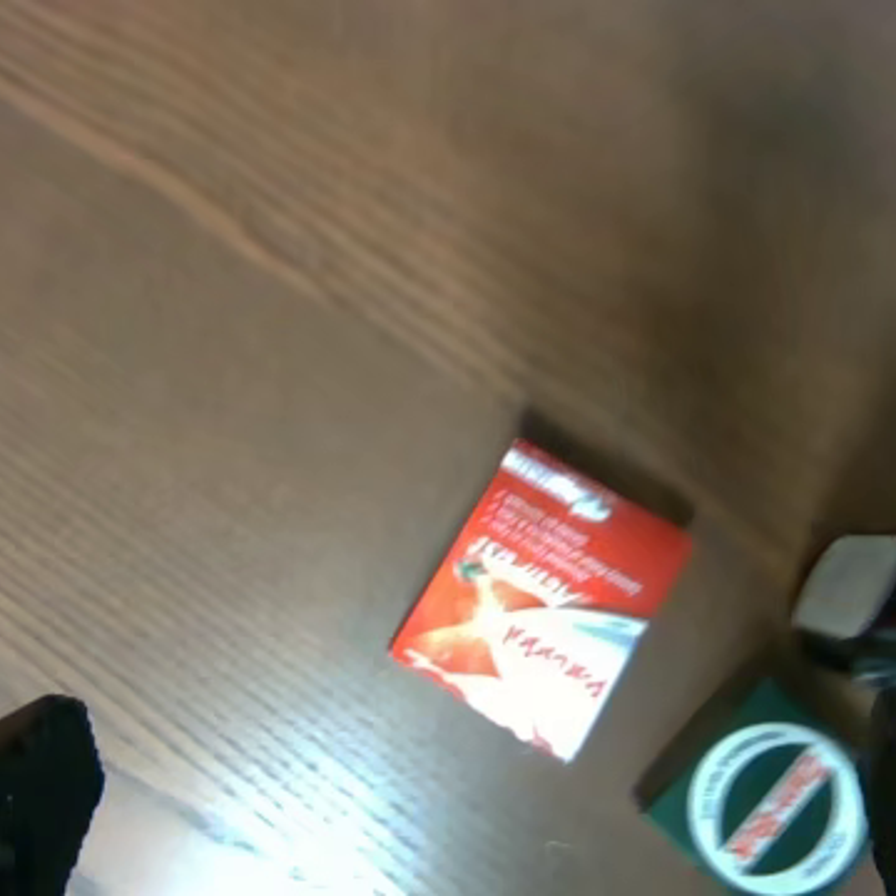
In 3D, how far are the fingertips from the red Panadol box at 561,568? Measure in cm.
Approximately 18.1 cm.
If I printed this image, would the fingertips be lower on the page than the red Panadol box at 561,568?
Yes.
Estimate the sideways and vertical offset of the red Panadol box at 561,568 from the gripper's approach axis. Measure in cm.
Right 3.5 cm, down 8.4 cm.
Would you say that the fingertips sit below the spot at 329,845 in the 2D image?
No.
